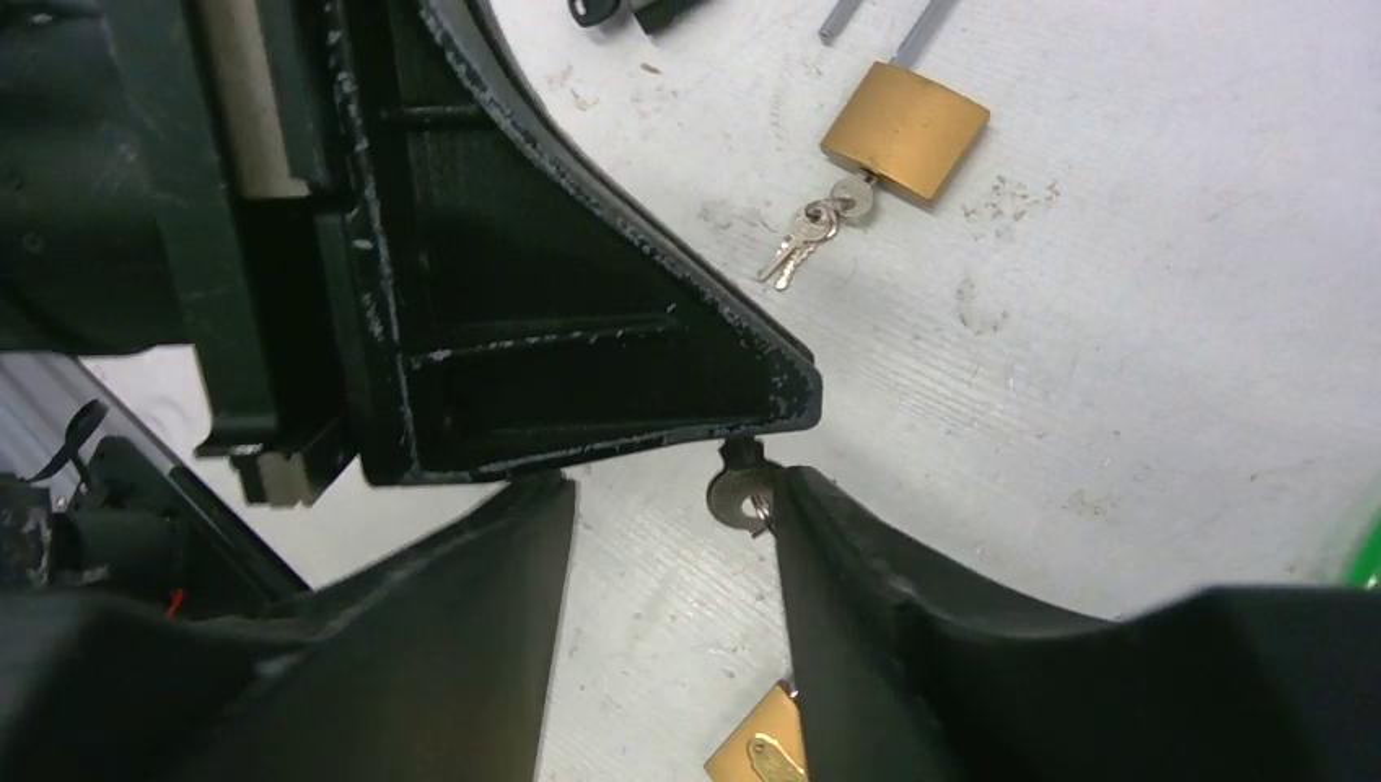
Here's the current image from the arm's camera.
The brass padlock near column 907, row 126 is at a depth of 0.30 m.
Straight-line distance, the key near column 818, row 220 to the brass padlock near column 907, row 126: 0.05 m.
The width of the brass padlock near column 907, row 126 is 0.06 m.
The camera sees the key near column 818, row 220 at a depth of 0.32 m.
